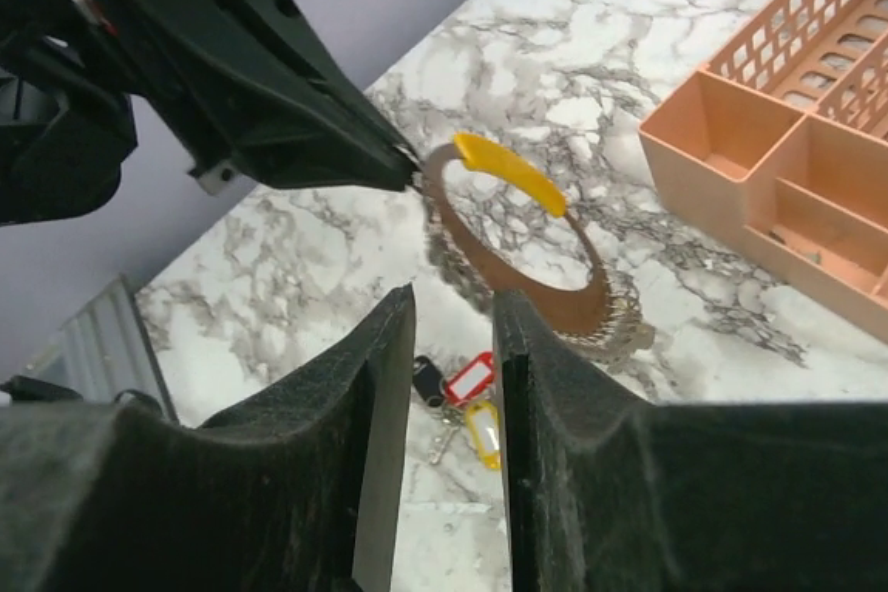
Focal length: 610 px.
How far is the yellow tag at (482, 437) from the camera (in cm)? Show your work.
Actual size: about 4.1 cm
Edges: (480, 402), (484, 464)
Size in the image = sqrt((484 - 480)^2 + (464 - 402)^2) = 62 px
Distance from the camera = focal length * actual size / size in the image = 610 * 4.1 / 62 = 40.3 cm
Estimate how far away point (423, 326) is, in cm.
49.4
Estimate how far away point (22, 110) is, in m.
0.276
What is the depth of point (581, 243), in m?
0.479
